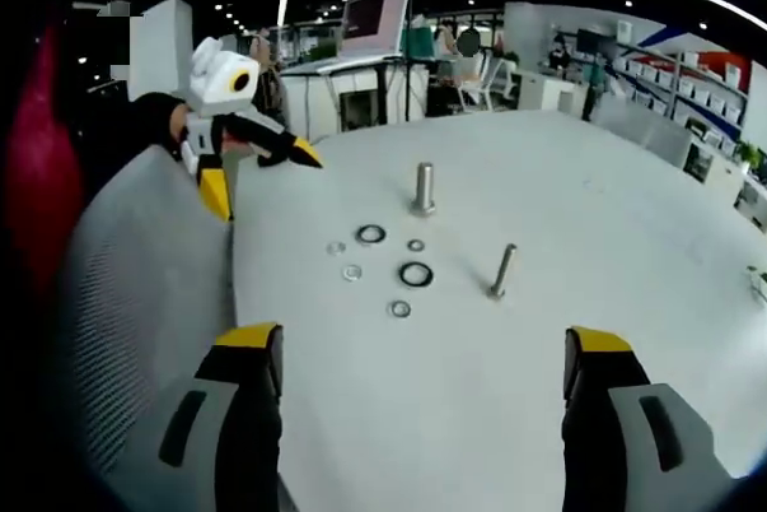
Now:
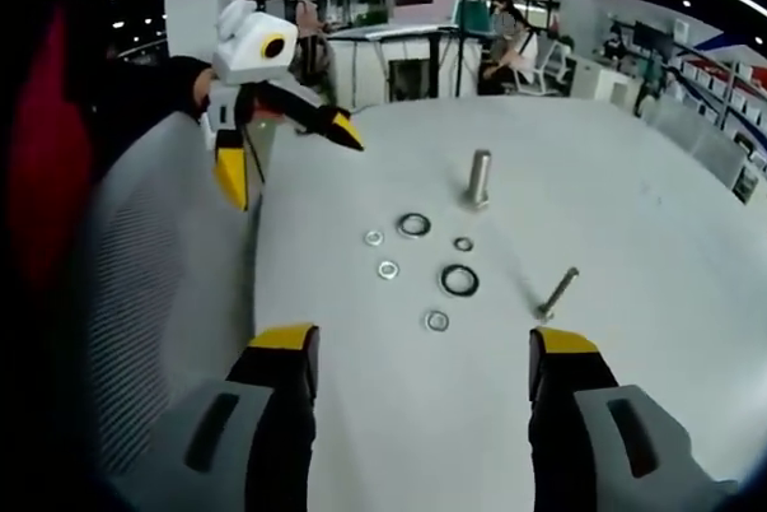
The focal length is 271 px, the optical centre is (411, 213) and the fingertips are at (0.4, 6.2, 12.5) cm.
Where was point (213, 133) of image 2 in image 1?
[195, 157]
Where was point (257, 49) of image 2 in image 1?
[227, 83]
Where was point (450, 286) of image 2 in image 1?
[407, 280]
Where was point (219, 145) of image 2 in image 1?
[202, 167]
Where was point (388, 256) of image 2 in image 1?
[351, 262]
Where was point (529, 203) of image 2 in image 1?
[473, 205]
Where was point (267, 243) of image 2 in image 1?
[241, 261]
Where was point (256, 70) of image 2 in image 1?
[226, 103]
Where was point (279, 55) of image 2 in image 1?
[244, 88]
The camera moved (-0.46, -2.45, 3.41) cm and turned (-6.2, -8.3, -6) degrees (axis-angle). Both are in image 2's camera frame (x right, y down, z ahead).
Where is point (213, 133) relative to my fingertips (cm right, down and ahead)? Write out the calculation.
In image 1: (195, 157)
Lens distortion: too large to triangulate
Estimated depth: about 15.7 cm
Right of the camera: about -15.0 cm
Down from the camera: about -6.1 cm
From the fingertips = (right, down, depth) - fingertips = (-15.0, -6.1, 15.7) - (0.4, 6.2, 12.5) = (-15.4, -12.3, 3.2) cm
Between the fingers? no
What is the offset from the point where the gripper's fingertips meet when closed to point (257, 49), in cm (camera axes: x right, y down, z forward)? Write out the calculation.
In image 1: (227, 83)
Lens distortion: too large to triangulate
Estimated depth: about 17.2 cm
Right of the camera: about -13.2 cm
Down from the camera: about -14.1 cm
From the fingertips = (right, down, depth) - fingertips = (-13.2, -14.1, 17.2) - (0.4, 6.2, 12.5) = (-13.6, -20.3, 4.7) cm
Between the fingers? no
